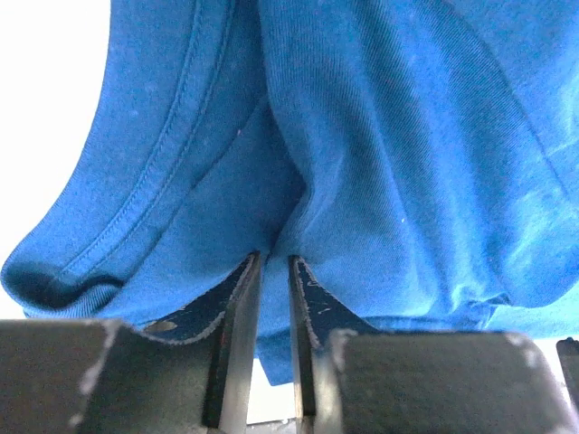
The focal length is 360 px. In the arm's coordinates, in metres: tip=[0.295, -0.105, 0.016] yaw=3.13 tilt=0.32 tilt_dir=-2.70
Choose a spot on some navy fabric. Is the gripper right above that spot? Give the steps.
Navy fabric: at (386, 142)
Going straight down, the gripper lands at: (273, 257)
Gap right in the picture: about 0.041 m
Gap up in the picture: about 0.050 m
Picture right, in the arm's axes = (cos(yaw), sin(yaw)) = (cos(3.13), sin(3.13)) = (-1.000, 0.012)
Picture up, in the arm's axes = (-sin(yaw), cos(yaw)) = (-0.012, -1.000)
Move = gap right * picture right + gap up * picture up = 0.041 * (-1.000, 0.012) + 0.050 * (-0.012, -1.000) = (-0.042, -0.050) m
New position = tip + move = (0.295, -0.105) + (-0.042, -0.050) = (0.253, -0.155) m
Length of the move = sqrt((-0.042)^2 + (-0.050)^2) = 0.065 m
Lined up (within 0.02 m)? 0.065 >= 0.02, so no
